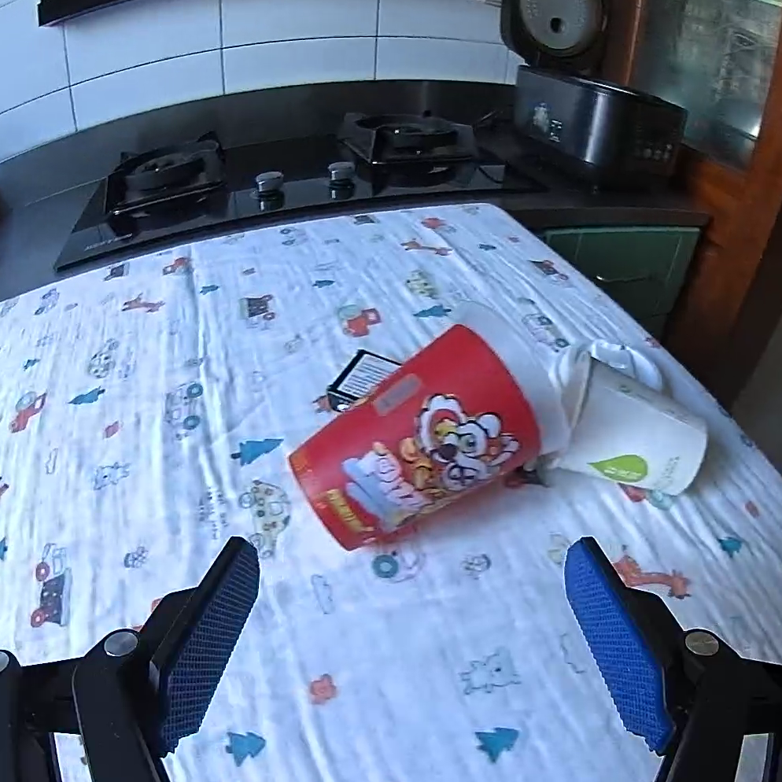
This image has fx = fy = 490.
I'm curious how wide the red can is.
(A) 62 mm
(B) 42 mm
A
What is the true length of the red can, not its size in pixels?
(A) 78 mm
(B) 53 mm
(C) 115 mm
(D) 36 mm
C
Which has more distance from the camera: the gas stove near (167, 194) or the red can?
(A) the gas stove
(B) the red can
A
